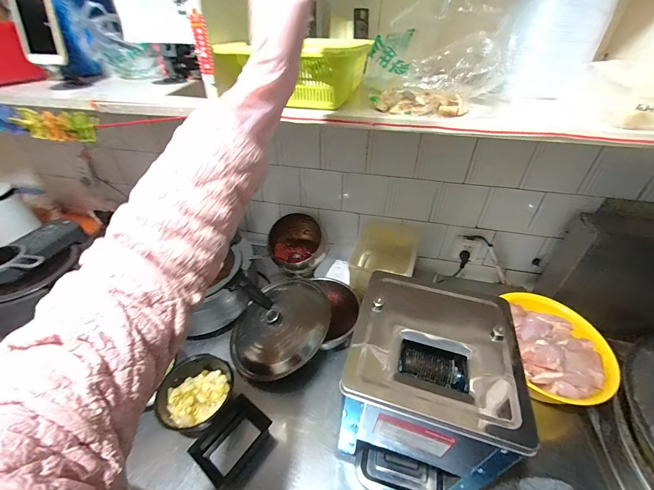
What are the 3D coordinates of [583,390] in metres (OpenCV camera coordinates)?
(0.594, 0.338, 0.667)

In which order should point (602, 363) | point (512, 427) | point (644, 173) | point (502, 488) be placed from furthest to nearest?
point (644, 173) > point (602, 363) > point (502, 488) > point (512, 427)

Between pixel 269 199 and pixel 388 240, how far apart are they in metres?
0.468

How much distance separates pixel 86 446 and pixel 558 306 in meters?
1.058

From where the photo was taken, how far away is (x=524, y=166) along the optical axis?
0.832 metres

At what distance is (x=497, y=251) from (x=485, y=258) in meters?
0.047

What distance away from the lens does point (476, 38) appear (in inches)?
16.37

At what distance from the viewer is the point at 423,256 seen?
1.075 m

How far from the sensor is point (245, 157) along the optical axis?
0.953 ft

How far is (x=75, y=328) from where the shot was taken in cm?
21.0

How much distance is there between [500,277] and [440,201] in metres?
0.399

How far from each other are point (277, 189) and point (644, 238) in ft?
3.655

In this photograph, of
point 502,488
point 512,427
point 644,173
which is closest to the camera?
point 512,427

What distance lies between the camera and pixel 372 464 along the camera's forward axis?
2.051 feet

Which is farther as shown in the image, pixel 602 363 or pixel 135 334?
pixel 602 363

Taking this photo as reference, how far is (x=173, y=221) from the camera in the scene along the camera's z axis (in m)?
0.278

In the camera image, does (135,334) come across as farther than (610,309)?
No

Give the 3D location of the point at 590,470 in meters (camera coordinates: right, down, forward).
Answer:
(0.599, 0.515, 0.655)

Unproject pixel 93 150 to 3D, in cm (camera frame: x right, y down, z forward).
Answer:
(-87.9, -35.4, 108.2)

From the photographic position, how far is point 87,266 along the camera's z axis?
264 millimetres

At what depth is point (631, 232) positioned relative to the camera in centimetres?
82.4

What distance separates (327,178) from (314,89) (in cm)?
53.2
